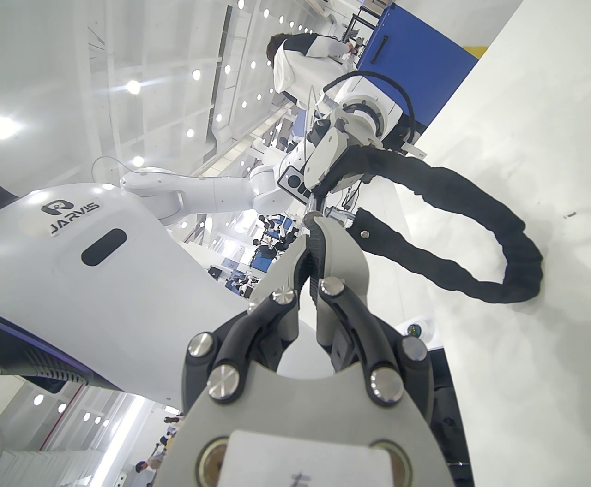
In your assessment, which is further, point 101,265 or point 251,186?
point 251,186

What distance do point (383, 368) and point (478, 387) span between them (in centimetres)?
28.2

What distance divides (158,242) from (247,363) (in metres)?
0.355

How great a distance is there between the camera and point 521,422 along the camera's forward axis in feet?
0.633

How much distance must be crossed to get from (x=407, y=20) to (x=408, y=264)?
1.644m

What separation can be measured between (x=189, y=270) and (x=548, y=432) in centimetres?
47.1

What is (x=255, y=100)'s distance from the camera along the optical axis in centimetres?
556.9

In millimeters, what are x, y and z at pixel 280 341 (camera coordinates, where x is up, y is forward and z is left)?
(-46, 83, 13)

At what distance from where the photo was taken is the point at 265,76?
5.532 metres

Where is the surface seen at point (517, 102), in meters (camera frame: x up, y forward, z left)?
(0.210, 0.344, -0.343)

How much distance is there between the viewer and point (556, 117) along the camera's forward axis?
27.7 cm

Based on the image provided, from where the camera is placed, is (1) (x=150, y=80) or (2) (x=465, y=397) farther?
(1) (x=150, y=80)

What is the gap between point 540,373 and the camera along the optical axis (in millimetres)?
196

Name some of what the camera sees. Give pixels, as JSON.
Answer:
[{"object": "key", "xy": [310, 215]}]

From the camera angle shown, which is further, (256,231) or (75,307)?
(256,231)

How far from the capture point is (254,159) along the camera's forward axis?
551.1cm

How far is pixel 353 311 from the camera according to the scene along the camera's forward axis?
0.242 ft

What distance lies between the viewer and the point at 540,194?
0.259m
